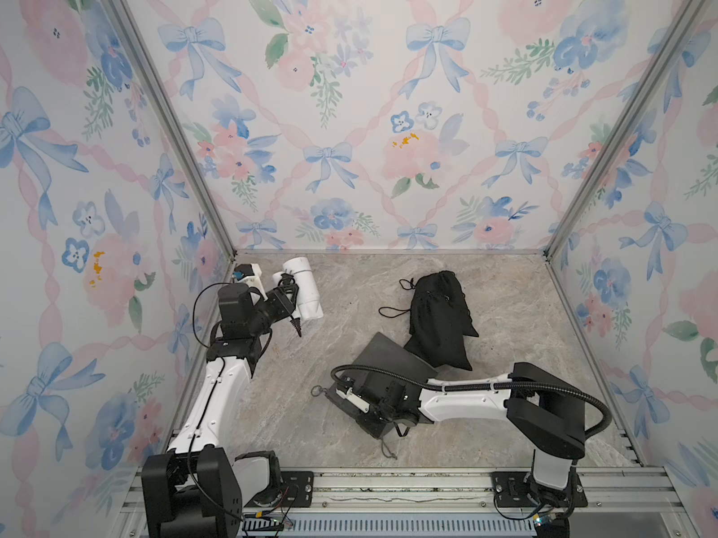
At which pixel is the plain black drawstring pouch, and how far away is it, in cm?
(449, 288), 102.6 cm
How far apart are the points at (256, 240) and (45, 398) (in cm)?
78.1
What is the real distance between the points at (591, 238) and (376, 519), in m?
1.00
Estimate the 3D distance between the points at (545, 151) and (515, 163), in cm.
8.2
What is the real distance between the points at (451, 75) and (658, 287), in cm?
71.0
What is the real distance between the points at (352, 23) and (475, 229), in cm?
71.8
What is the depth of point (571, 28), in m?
0.75
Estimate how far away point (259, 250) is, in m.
1.25
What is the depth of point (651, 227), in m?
0.82
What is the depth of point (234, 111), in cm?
88.3
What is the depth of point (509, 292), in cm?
111.5
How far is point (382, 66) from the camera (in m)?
0.81
